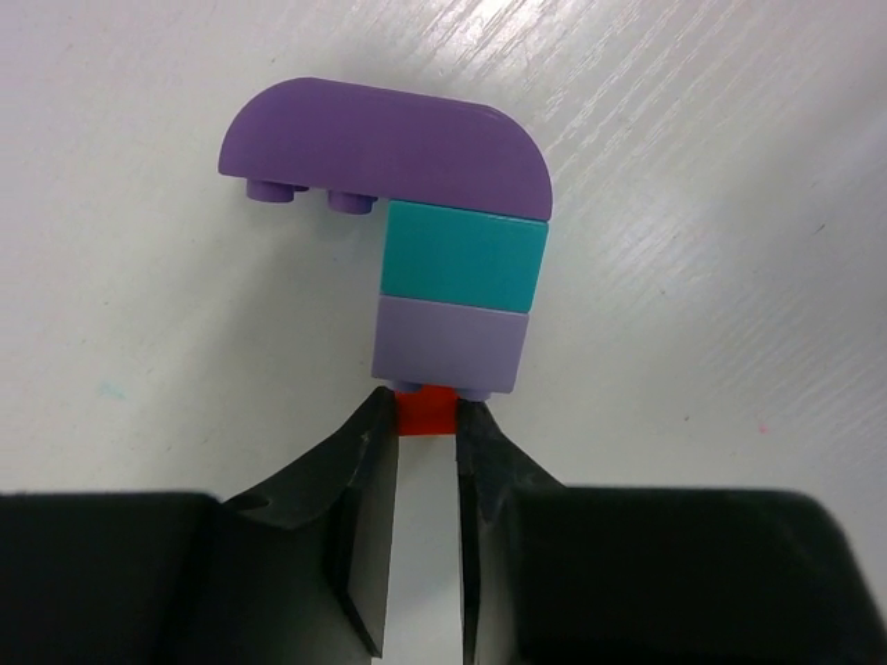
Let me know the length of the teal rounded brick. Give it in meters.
0.031 meters
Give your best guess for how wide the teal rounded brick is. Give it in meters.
0.019 meters
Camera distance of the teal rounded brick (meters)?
0.107 meters
